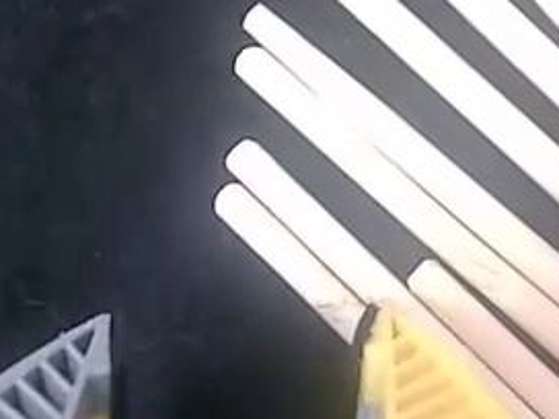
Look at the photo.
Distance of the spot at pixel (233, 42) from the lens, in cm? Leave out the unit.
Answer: 15.1
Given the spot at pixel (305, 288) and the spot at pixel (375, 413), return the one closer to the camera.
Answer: spot at pixel (375, 413)
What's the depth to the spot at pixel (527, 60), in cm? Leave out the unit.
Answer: 14.3
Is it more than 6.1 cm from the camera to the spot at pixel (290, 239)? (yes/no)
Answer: yes
